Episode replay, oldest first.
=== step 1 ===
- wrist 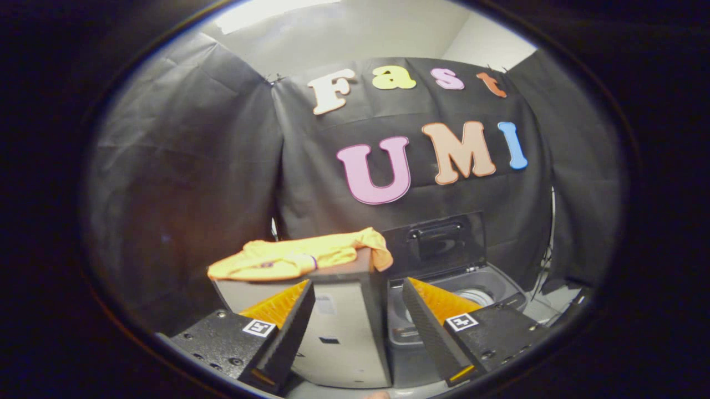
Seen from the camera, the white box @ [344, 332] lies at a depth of 27 cm.
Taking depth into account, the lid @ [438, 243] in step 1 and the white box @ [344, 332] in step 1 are 40 cm apart.
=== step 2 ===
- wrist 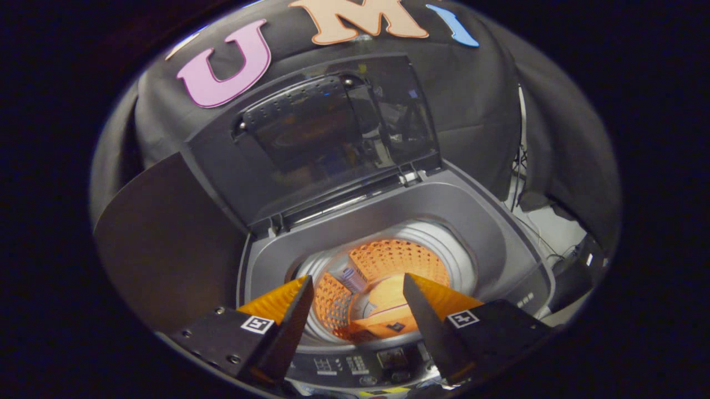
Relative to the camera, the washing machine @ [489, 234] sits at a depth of 18 cm.
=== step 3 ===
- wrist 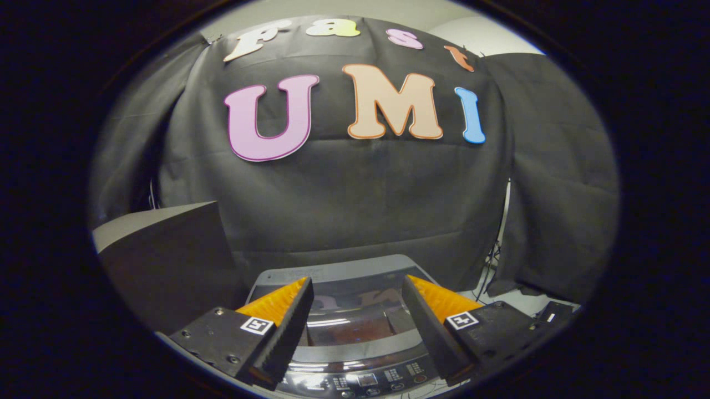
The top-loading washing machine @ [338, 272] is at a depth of 37 cm.
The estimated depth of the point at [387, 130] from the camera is 48 cm.
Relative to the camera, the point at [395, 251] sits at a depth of 60 cm.
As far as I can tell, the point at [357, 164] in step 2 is 26 cm from the camera.
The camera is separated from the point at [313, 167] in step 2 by 25 cm.
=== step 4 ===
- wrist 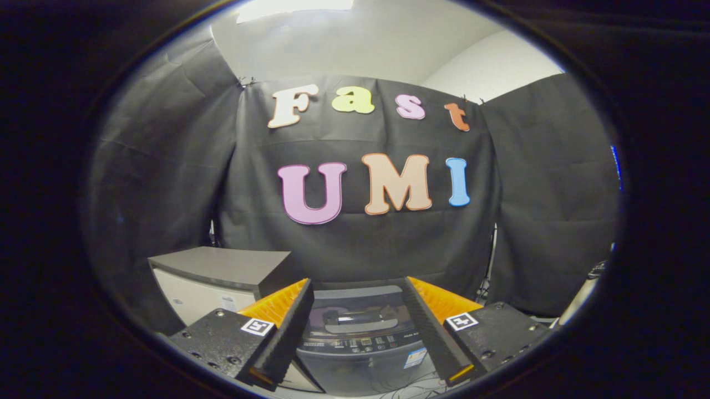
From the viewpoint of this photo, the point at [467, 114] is 92 cm away.
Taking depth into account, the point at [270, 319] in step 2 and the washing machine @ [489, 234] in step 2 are 23 cm apart.
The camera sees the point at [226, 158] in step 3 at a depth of 42 cm.
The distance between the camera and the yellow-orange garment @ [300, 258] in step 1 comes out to 28 cm.
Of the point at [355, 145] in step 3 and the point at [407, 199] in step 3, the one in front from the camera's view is the point at [355, 145] in step 3.
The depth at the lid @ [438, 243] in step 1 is 52 cm.
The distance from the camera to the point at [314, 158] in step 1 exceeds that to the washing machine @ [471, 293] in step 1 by 32 cm.
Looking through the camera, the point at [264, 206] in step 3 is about 48 cm away.
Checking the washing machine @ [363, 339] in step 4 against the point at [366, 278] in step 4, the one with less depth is the washing machine @ [363, 339] in step 4.
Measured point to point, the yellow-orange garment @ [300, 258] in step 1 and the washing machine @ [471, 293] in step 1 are 55 cm apart.
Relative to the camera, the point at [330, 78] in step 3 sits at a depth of 40 cm.
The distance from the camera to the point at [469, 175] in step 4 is 87 cm.
